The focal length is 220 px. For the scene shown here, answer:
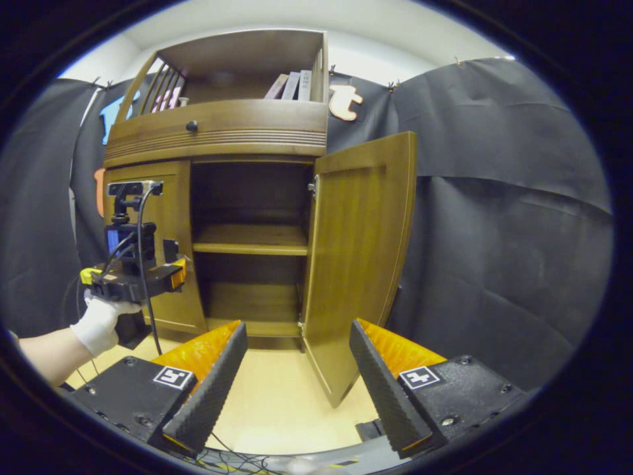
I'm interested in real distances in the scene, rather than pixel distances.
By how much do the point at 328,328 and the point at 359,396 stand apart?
301 millimetres

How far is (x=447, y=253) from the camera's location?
0.746m

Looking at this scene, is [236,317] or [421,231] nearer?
[236,317]

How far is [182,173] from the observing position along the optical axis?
365 millimetres

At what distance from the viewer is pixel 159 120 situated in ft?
1.004

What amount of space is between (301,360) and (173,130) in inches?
30.61

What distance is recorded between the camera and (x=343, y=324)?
0.307 metres

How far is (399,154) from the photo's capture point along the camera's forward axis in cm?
17.9

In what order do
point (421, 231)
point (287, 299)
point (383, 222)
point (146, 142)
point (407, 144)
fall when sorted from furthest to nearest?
1. point (421, 231)
2. point (287, 299)
3. point (146, 142)
4. point (383, 222)
5. point (407, 144)

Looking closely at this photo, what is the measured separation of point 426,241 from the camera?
889mm

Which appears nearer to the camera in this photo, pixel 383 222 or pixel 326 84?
pixel 383 222

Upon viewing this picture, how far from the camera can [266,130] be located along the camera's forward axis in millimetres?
372

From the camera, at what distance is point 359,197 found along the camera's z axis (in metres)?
0.264

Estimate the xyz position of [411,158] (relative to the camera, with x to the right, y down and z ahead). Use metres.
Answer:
(0.088, -0.082, 0.166)

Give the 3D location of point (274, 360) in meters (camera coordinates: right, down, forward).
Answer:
(-0.117, 0.421, 0.524)

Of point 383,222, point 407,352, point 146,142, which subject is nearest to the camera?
point 407,352

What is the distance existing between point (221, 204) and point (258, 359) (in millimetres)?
618

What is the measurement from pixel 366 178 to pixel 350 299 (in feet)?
0.616

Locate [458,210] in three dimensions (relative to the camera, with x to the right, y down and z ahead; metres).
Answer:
(0.566, -0.122, 0.689)

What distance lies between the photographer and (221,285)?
761mm

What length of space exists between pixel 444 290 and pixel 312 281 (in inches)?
24.54

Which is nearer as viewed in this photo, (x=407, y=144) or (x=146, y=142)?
(x=407, y=144)

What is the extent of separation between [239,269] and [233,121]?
631 millimetres
